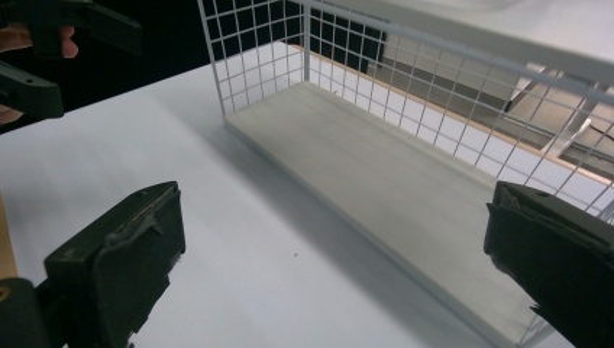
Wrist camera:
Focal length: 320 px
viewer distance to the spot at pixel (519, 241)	3.0 in
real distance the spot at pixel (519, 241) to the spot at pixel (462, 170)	11.5 in
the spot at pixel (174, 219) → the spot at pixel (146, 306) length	0.8 in
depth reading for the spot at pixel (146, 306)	2.8 in
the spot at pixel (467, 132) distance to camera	16.2 in
